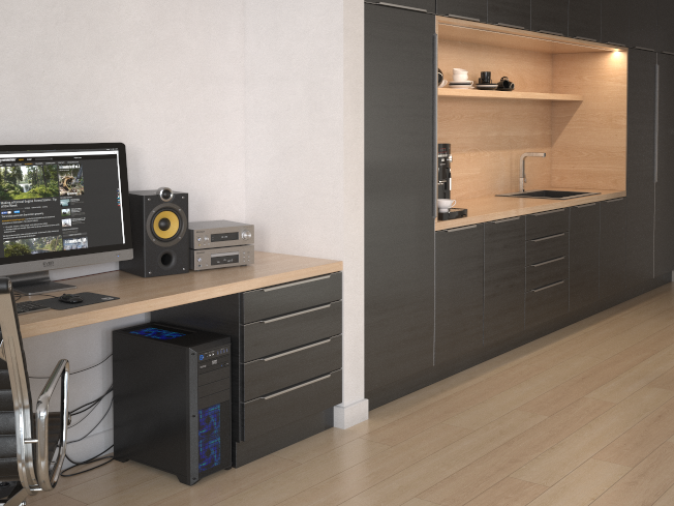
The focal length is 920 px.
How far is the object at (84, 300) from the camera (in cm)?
316.4
